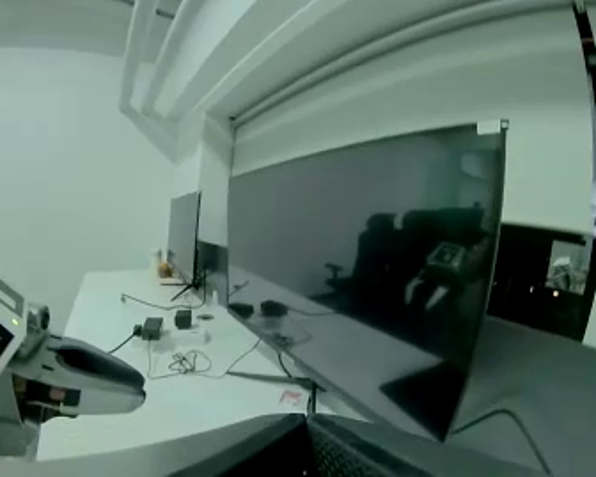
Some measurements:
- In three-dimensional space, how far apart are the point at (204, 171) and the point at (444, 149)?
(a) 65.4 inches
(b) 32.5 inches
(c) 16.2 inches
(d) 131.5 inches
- (a) 65.4 inches
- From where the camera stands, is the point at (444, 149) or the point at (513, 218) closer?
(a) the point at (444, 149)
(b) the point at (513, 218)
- (a) the point at (444, 149)
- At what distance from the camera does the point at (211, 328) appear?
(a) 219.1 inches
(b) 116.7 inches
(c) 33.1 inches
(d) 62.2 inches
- (c) 33.1 inches
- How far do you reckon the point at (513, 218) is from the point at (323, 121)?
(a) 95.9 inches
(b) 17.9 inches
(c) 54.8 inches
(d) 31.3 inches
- (d) 31.3 inches
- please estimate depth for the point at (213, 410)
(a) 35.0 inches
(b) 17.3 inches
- (b) 17.3 inches
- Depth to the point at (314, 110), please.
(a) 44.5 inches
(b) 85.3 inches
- (a) 44.5 inches
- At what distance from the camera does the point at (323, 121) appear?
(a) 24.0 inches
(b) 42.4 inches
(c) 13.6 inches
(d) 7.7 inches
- (b) 42.4 inches
